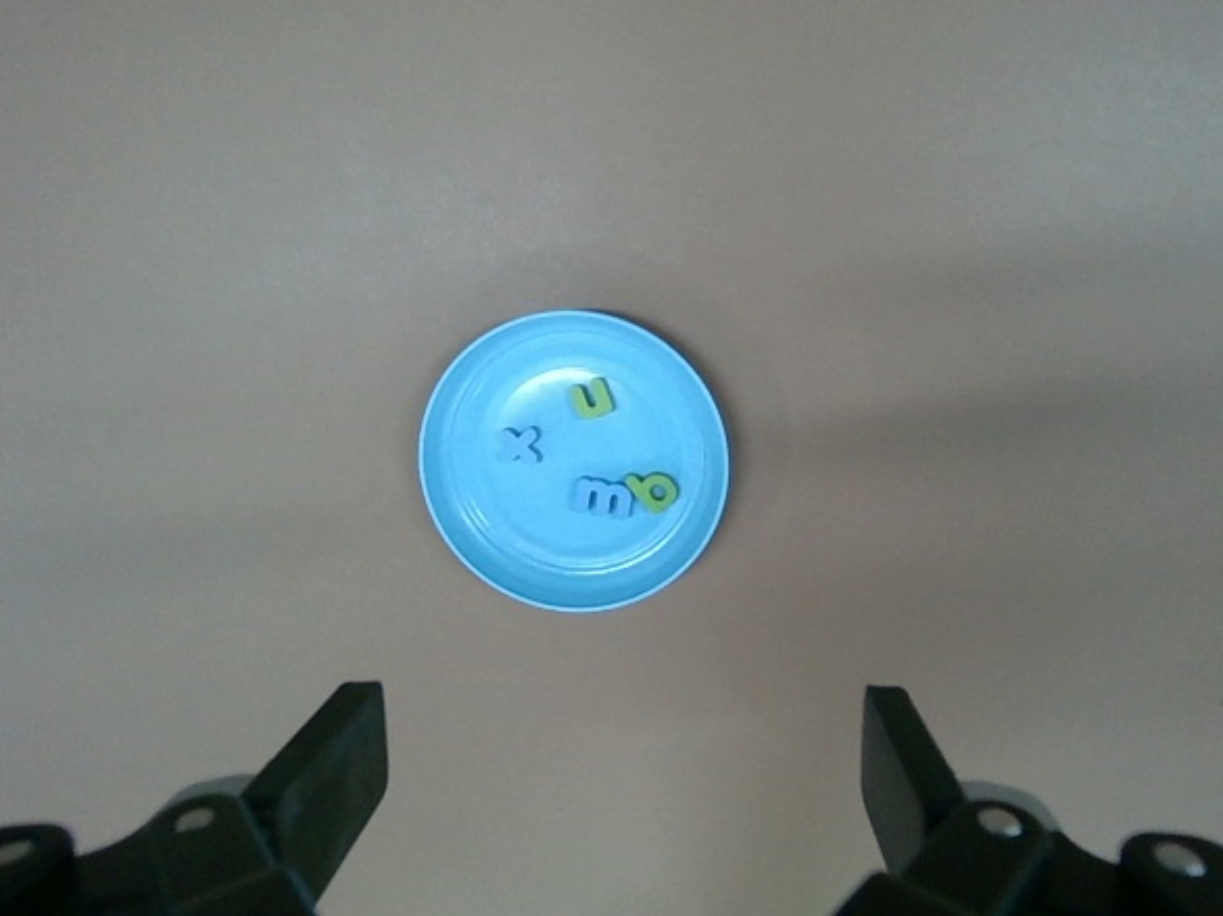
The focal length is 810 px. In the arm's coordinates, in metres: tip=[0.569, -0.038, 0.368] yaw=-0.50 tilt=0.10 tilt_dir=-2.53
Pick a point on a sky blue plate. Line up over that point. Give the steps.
Sky blue plate: pixel (541, 543)
Where the gripper would land: (684, 421)
Error right in the image ≈ -0.099 m
Error up in the image ≈ -0.085 m
Image right, in the arm's axes = (cos(yaw), sin(yaw)) = (cos(-0.50), sin(-0.50)) = (0.878, -0.479)
Image up, in the arm's axes = (-sin(yaw), cos(yaw)) = (0.479, 0.878)
Move = error right × image right + error up × image up = -0.099 × (0.878, -0.479) + (-0.085) × (0.479, 0.878) = (-0.128, -0.027) m
New position = tip + move = (0.569, -0.038) + (-0.128, -0.027) = (0.441, -0.065) m
Distance to move = √((-0.128)² + (-0.027)²) = 0.131 m
Lined up before the move (within 0.02 m)? 0.131 ≥ 0.02, so no
